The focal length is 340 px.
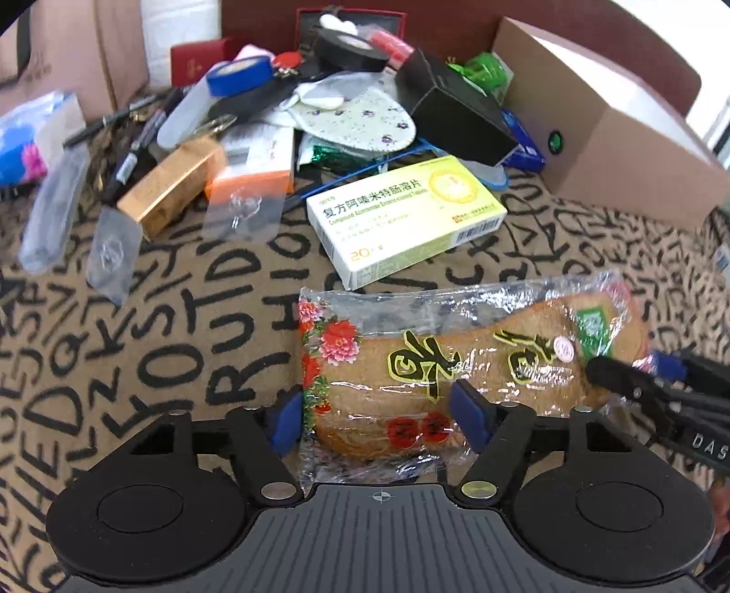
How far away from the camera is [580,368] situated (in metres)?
0.175

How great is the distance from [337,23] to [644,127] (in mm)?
329

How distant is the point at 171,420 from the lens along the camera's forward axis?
0.260 ft

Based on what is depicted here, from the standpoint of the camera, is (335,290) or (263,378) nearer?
(263,378)

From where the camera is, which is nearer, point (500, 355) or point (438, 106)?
point (500, 355)

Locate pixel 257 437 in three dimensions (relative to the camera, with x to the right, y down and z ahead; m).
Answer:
(-0.031, 0.032, 0.078)

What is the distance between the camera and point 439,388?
0.488ft

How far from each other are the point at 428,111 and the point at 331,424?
0.235m

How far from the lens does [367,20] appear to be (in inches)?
12.46

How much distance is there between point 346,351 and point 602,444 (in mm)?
110

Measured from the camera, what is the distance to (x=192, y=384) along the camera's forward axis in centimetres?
15.6

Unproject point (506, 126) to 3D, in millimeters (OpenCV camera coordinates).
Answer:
(117, -170, 266)

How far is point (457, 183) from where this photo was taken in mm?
225

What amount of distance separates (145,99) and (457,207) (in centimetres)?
33.1

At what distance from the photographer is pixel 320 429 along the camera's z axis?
0.135m

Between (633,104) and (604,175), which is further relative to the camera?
(633,104)

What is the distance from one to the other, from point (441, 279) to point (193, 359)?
15.5 centimetres

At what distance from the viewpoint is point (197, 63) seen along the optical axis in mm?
285

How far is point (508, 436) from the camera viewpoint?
3.13 inches

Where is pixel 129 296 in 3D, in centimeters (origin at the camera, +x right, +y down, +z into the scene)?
(-16.0, -0.9, 17.5)

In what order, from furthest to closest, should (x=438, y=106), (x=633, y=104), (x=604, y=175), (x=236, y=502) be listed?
(x=633, y=104) > (x=604, y=175) > (x=438, y=106) > (x=236, y=502)

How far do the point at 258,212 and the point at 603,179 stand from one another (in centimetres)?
31.5

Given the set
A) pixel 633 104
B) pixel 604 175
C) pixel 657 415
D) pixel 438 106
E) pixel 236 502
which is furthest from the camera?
pixel 633 104
